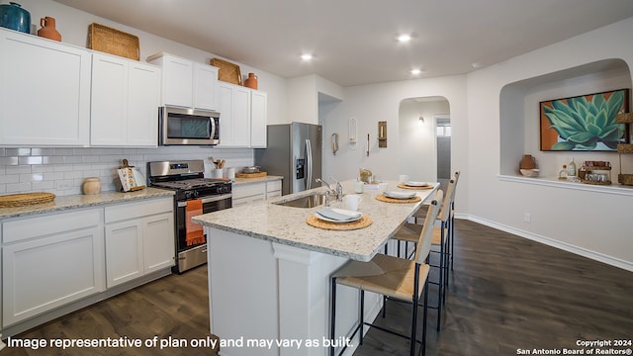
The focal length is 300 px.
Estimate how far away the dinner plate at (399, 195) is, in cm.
247.9
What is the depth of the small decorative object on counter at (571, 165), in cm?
425.0
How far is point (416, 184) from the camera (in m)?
3.240
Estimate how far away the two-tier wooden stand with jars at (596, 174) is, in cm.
378.9
